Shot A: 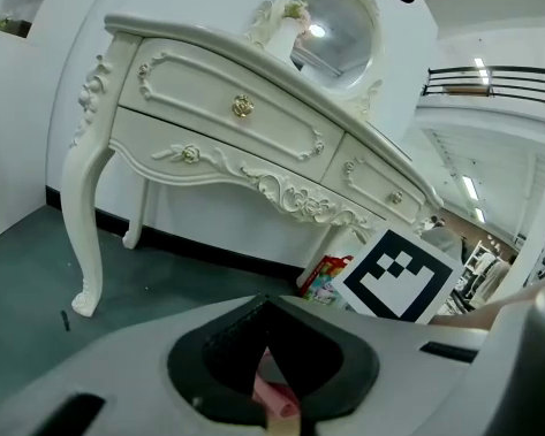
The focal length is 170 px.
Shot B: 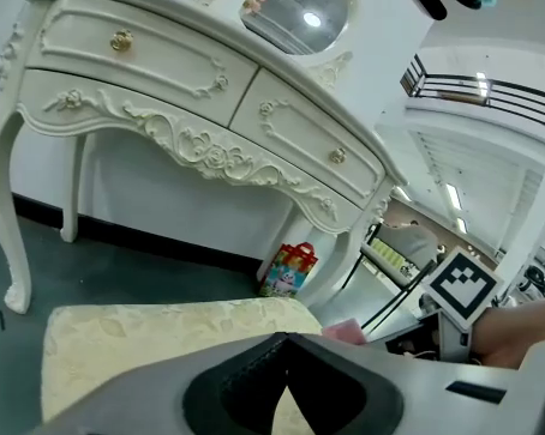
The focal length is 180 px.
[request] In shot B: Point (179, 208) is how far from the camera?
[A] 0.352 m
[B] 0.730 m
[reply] B
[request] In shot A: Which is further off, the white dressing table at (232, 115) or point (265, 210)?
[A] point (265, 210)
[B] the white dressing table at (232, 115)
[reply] A
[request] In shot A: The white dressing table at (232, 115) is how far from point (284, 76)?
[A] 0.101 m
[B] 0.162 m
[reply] A
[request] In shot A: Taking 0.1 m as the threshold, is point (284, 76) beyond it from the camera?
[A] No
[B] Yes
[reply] B
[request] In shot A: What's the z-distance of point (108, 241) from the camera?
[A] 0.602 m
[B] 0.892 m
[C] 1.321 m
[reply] A
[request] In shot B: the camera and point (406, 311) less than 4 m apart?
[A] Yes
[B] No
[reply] A
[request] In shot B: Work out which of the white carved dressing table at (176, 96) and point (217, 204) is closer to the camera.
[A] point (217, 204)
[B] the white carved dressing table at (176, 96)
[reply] B
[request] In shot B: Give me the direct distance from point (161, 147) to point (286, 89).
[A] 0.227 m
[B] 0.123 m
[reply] A
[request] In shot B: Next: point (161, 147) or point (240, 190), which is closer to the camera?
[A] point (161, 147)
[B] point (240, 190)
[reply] A
